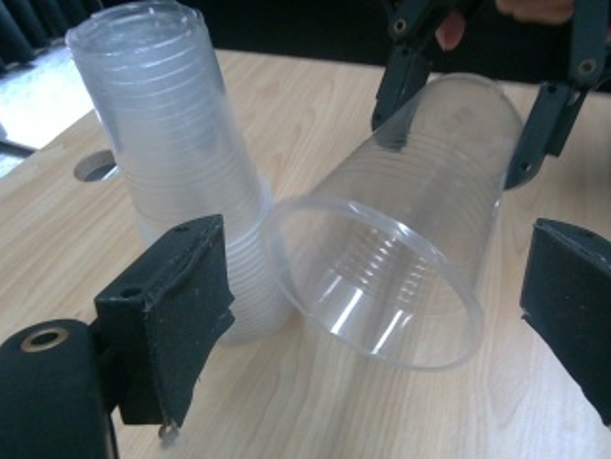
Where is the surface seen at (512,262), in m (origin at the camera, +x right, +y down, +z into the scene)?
(0.149, 0.024, 0.286)

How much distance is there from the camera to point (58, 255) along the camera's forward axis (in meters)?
0.345

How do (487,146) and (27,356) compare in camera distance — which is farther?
(487,146)

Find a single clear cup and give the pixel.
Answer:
(401,259)

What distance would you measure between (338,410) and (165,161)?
16.2 cm

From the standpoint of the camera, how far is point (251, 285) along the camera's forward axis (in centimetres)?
23.2

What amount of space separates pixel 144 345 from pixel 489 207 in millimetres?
103

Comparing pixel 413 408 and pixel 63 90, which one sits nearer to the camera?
pixel 413 408

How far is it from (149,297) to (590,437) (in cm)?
24.4

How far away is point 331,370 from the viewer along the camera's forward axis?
25.0cm

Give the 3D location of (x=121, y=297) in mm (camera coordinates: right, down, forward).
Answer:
(-29, 11, 69)

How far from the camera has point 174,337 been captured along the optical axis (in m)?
0.076

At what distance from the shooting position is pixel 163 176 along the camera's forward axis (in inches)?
7.05

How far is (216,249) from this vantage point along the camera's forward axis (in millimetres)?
94

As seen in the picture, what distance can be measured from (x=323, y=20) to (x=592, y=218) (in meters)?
1.135

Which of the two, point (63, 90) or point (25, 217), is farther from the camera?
point (63, 90)

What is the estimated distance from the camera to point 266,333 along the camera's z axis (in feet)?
0.879

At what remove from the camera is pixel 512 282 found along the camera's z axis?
0.276m
